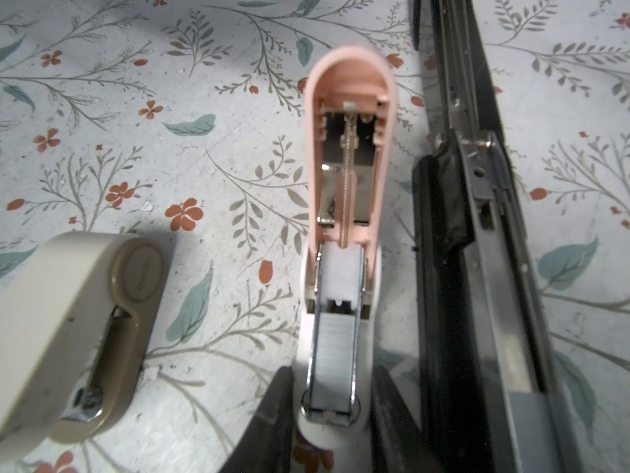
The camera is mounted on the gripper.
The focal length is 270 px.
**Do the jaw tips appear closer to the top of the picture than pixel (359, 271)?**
no

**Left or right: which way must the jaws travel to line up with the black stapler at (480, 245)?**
right

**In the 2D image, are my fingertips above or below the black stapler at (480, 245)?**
below

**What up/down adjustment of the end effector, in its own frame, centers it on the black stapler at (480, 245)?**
up: 1.7in

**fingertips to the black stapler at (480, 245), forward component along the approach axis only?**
roughly 0.5in

